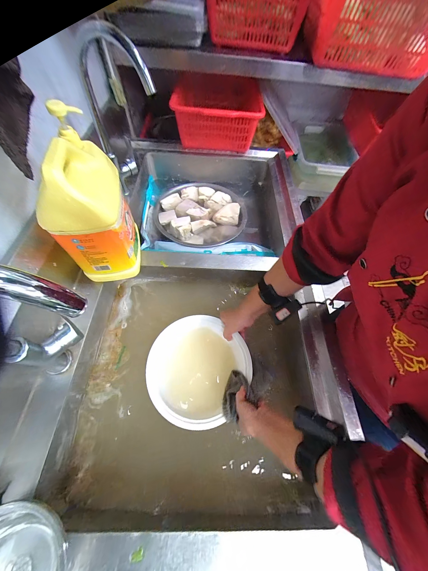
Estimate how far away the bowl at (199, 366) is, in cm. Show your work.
Edges: (199, 315), (199, 431)
Physical size ≈ 30.0 cm
Apparent size = 431 − 315 = 116 px
Focal length ≈ 200 px
Distance = focal length × physical size / apparent size = 200 × 30.0 / 116 = 51.7 cm
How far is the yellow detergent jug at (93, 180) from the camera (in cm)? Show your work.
Edges: (49, 99), (112, 281)
Physical size ≈ 42.0 cm
Apparent size = √((112 − 49)² + (281 − 99)²) = 193 px
Distance = focal length × physical size / apparent size = 200 × 42.0 / 193 = 43.5 cm
